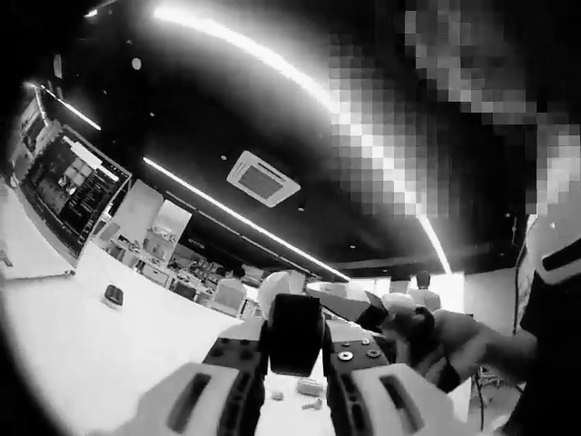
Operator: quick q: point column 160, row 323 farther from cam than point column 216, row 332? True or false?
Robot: false
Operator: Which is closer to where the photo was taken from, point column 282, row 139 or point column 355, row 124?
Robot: It looks like point column 355, row 124 is nearer.
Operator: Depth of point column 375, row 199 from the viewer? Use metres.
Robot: I'd estimate 2.54 meters.
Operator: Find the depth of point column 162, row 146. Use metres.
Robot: Approximately 2.66 meters.
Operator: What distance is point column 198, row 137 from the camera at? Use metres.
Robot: Its depth is about 2.34 meters.
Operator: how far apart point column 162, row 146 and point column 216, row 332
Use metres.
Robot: 3.61 meters or so.
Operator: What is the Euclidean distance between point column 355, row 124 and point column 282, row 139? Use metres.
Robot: Around 0.87 meters, point to point.
